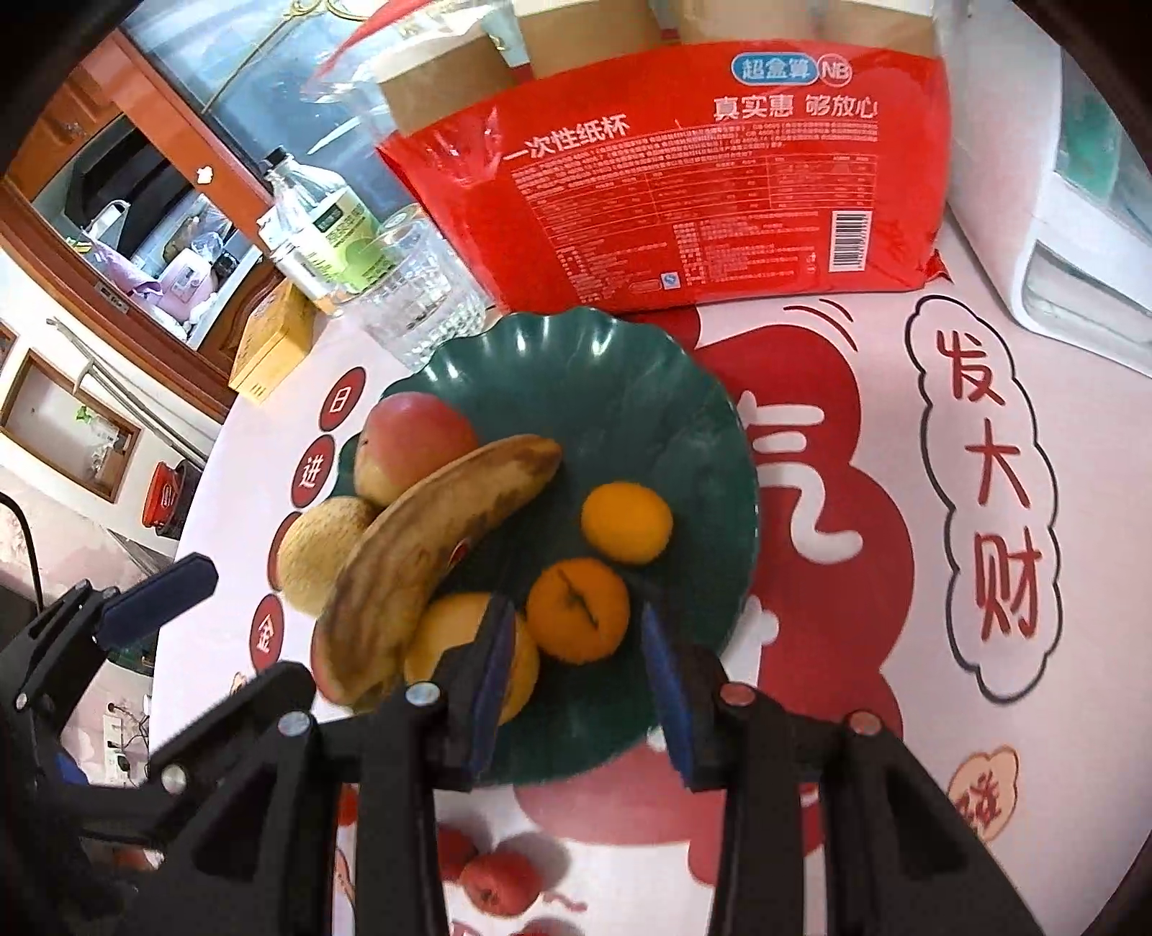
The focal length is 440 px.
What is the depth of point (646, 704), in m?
0.140
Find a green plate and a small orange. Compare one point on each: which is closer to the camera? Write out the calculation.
Green plate: at (630, 407), depth ≈ 20.5 cm
Small orange: at (577, 603), depth ≈ 15.1 cm
Comparison: 15.1 < 20.5
Closer: small orange
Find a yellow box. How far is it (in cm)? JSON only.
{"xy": [278, 333], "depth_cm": 35.7}
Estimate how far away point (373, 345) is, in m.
0.341
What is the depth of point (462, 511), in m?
0.164
